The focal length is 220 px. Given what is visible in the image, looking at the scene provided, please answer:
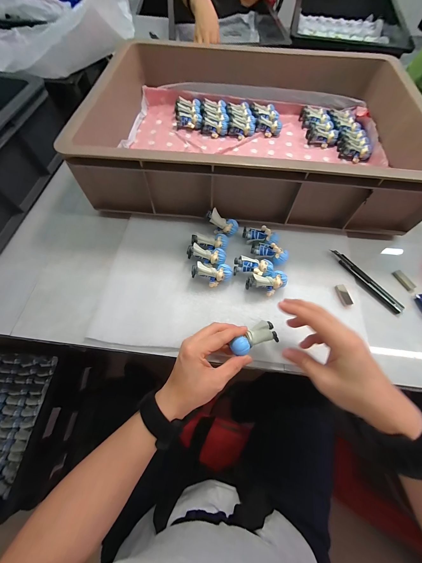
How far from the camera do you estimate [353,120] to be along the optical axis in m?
0.512

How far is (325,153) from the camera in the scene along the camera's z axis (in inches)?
19.60

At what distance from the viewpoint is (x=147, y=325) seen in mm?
320

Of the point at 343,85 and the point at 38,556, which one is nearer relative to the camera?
the point at 38,556

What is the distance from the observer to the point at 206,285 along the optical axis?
0.352 meters

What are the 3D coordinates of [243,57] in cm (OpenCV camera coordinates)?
(8.8, -60.4, 58.3)

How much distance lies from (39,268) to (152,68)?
546 millimetres

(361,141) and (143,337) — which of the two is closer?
(143,337)

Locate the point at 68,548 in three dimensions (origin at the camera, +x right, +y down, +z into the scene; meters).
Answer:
(-0.136, 0.254, 0.206)

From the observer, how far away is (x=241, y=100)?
53.7 cm

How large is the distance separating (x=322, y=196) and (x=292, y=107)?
0.378m

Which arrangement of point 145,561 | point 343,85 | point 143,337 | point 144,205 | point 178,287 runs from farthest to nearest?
point 343,85
point 144,205
point 178,287
point 143,337
point 145,561

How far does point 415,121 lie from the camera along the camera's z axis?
37.0 centimetres

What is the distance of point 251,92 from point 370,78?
10.29 inches

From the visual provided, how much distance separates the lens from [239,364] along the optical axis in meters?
0.268

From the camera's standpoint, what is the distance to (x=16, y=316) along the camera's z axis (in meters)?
0.335

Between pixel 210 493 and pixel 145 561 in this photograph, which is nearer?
pixel 145 561

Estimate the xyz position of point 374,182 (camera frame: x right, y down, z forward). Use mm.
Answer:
(231, -140, 305)

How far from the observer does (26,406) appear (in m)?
0.665

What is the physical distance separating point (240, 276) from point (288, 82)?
0.620 metres

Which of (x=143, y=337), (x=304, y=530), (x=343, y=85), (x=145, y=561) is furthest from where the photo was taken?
(x=343, y=85)

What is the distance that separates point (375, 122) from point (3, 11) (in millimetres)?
975

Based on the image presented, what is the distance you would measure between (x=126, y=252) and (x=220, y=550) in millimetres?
386
